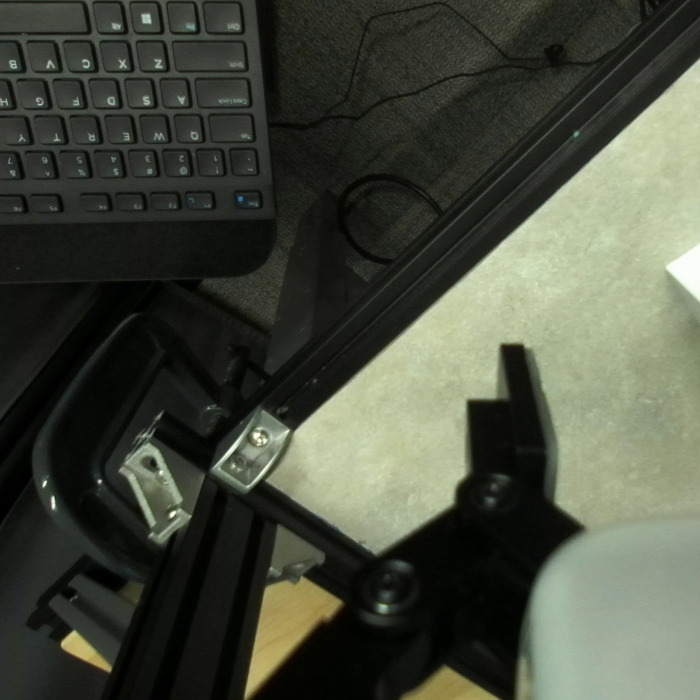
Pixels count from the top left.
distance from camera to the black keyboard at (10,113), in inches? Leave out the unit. 15.6
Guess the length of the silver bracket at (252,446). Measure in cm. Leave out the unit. 3.8
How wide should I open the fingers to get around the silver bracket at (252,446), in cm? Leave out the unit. 2.5
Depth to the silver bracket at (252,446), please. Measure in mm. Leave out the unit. 311
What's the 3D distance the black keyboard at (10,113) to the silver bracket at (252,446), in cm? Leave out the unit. 25.5
